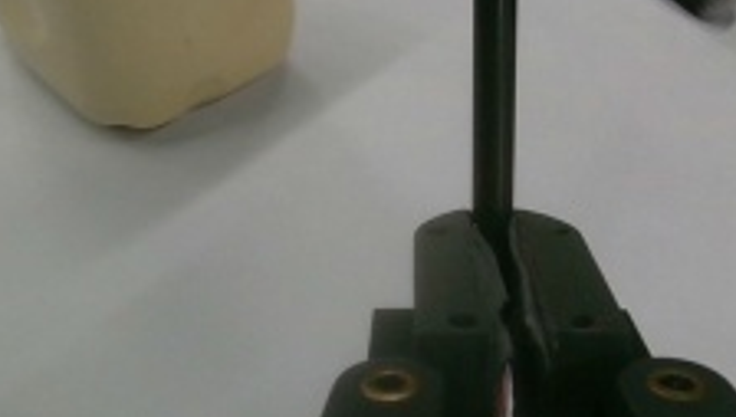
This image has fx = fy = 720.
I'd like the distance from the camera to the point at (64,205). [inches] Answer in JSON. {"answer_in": 8.7}
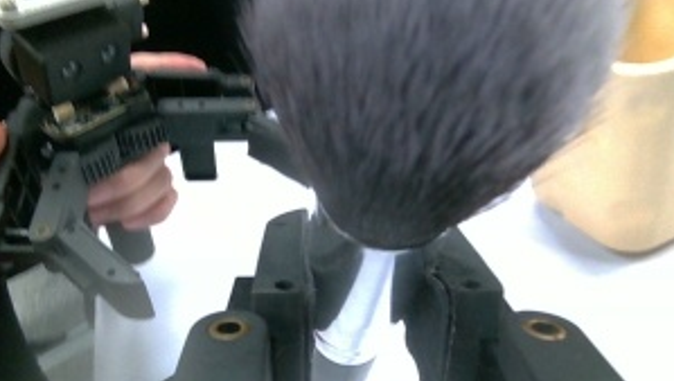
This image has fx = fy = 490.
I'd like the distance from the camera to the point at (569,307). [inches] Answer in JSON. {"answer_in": 9.7}
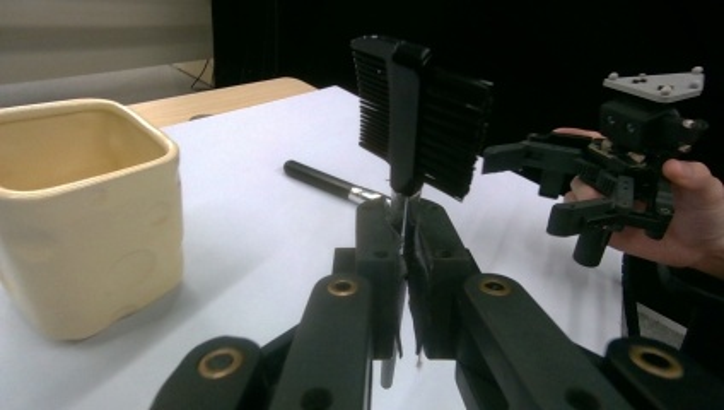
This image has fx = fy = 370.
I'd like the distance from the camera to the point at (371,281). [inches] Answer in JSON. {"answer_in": 3.1}
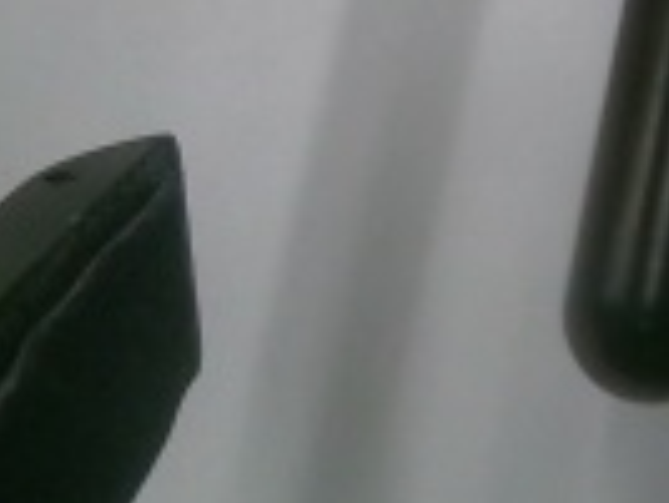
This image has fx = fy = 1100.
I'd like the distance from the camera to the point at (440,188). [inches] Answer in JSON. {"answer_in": 6.3}
